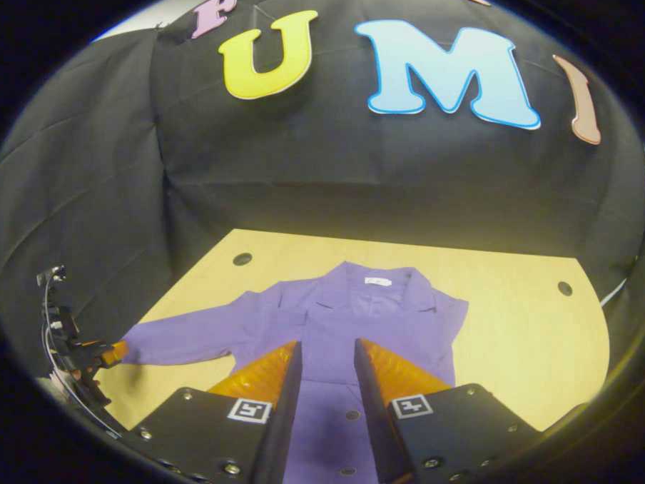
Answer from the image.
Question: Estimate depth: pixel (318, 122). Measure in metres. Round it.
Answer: 0.46 m

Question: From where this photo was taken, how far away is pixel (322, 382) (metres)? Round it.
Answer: 0.27 m

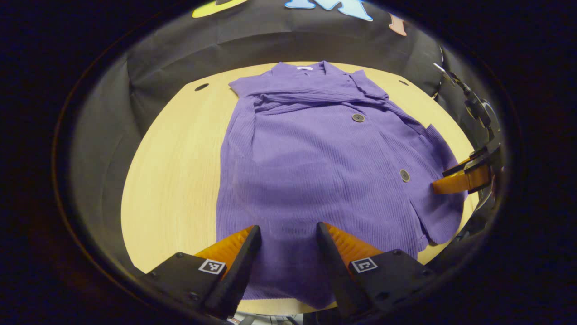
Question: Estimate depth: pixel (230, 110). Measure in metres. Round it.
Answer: 0.28 m

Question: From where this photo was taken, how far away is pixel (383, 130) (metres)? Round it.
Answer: 0.21 m

